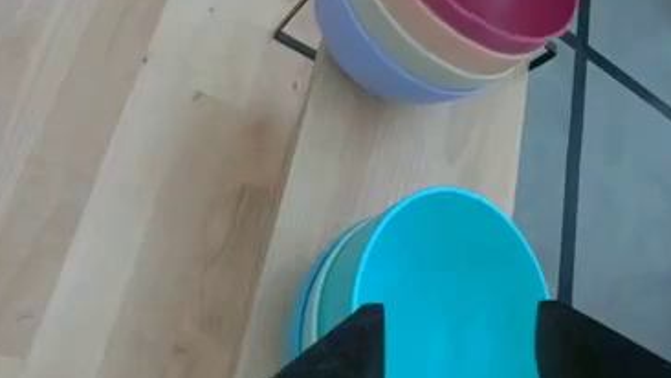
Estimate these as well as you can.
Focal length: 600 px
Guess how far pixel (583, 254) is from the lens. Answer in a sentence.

The z-distance from the camera to pixel (583, 254) is 1988 mm.

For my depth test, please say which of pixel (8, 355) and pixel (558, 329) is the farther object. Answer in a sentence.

Of pixel (8, 355) and pixel (558, 329), the camera is farther from pixel (8, 355).

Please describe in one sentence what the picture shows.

The picture shows two stacks of colourful nested bowls on a light wooden surface, with the dark fingers of a gripper visible at the lower edge.

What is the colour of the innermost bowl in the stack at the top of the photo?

Dark pink or magenta

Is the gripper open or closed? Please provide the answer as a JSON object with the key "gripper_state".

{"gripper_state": "open"}

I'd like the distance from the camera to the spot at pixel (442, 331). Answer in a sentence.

Along the camera's viewing axis, the spot at pixel (442, 331) is 379 mm out.

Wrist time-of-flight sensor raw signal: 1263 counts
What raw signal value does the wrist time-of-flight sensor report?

1263 counts

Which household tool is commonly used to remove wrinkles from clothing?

An iron

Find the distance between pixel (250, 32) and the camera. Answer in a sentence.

The image puts pixel (250, 32) at a depth of 590 mm.

